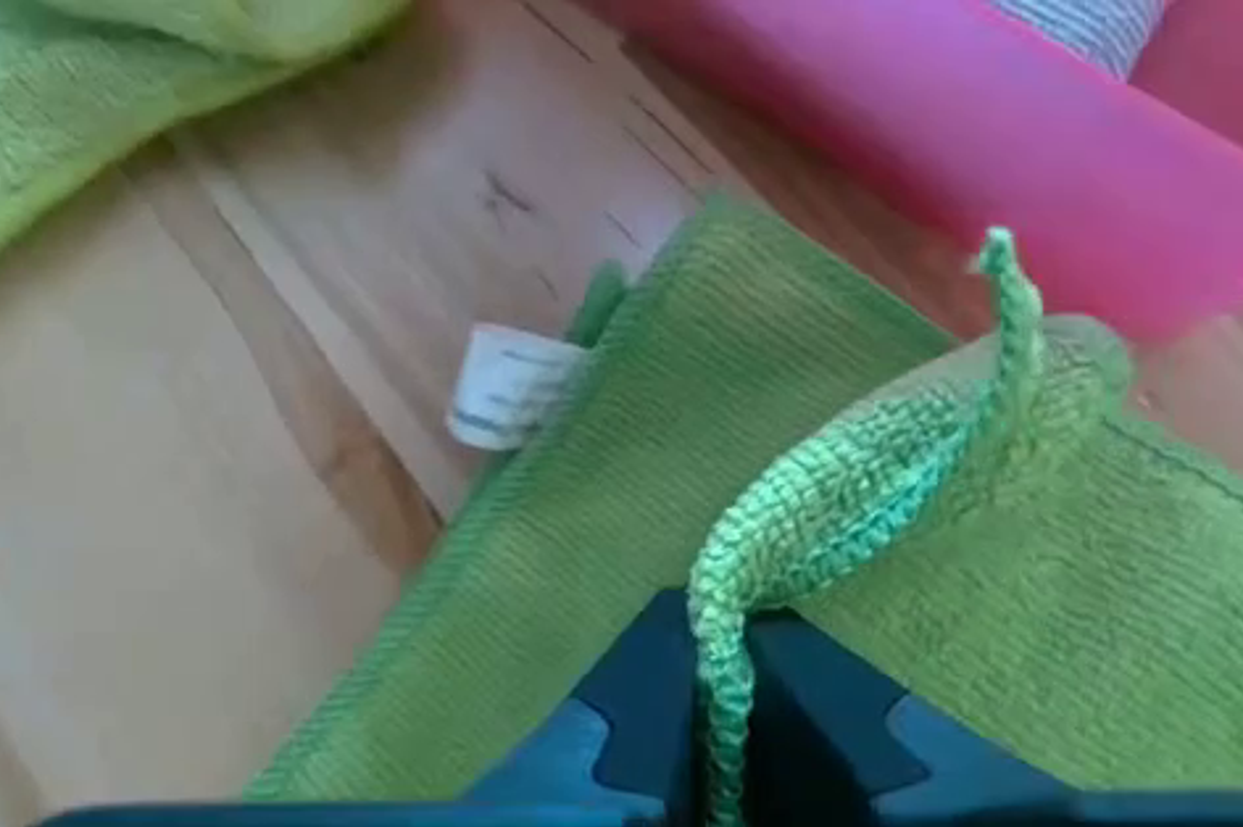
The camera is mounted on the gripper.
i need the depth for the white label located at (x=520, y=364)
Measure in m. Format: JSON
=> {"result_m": 0.16}
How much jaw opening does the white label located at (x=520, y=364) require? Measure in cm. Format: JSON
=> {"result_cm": 2}
